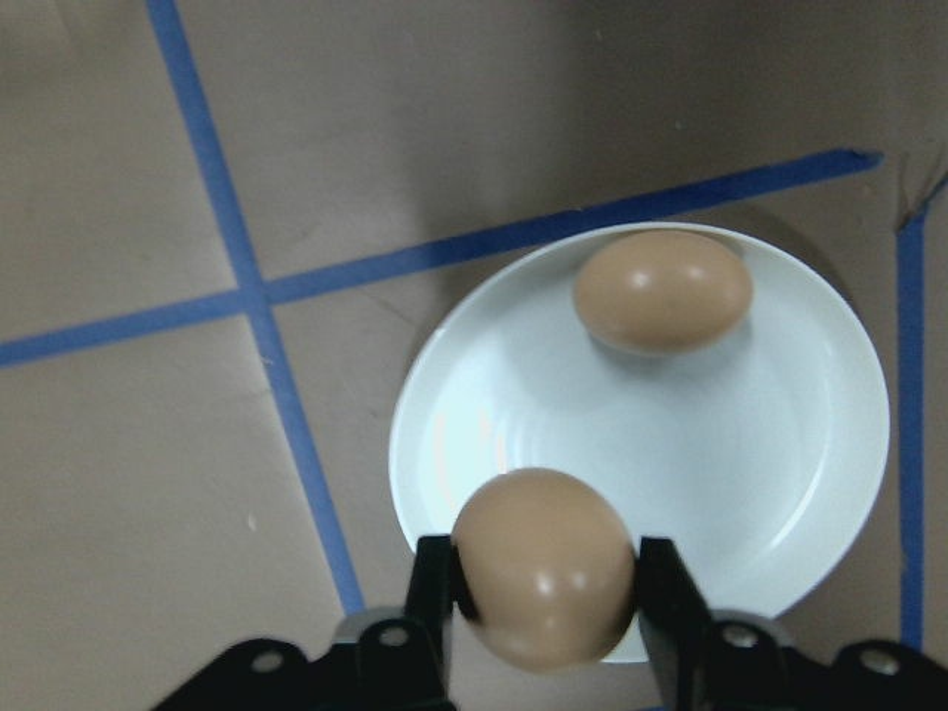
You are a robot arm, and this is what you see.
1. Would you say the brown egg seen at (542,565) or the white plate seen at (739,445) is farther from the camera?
The more distant is the white plate.
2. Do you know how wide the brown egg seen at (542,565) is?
The brown egg seen at (542,565): about 1.5 inches.
